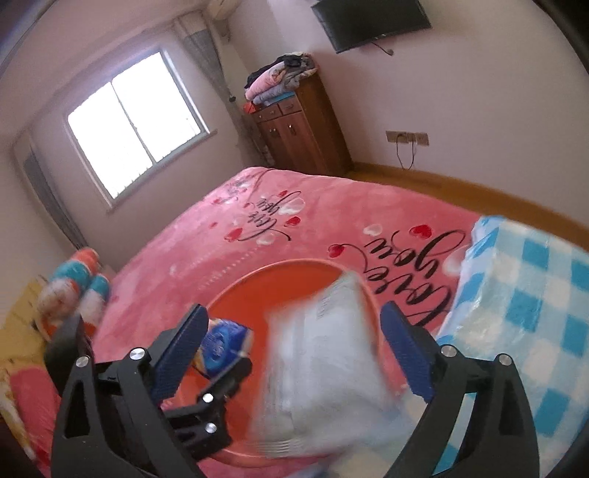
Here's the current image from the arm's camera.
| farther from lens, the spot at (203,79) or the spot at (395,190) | spot at (203,79) |
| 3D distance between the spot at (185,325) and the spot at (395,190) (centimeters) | 70.1 |
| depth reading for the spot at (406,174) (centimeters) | 154.9 |
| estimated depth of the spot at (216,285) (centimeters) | 67.5 |
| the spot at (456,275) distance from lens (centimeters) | 37.0 |
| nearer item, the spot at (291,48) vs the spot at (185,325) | spot at (185,325) |
